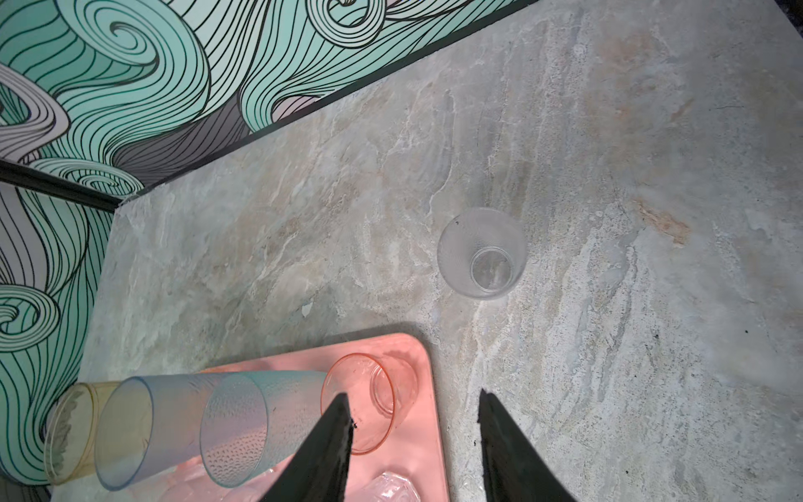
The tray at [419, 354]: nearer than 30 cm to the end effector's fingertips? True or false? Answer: true
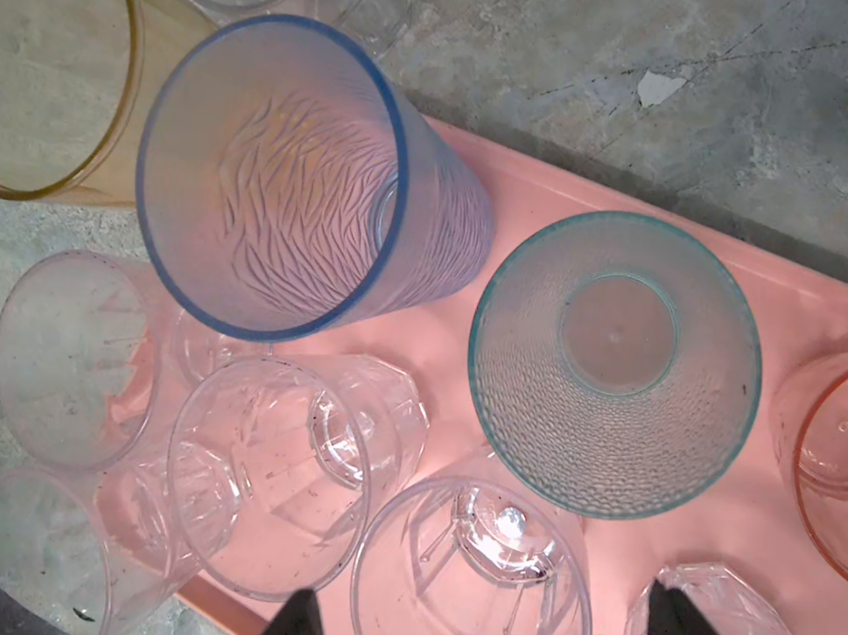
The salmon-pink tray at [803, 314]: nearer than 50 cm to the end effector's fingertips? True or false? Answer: true
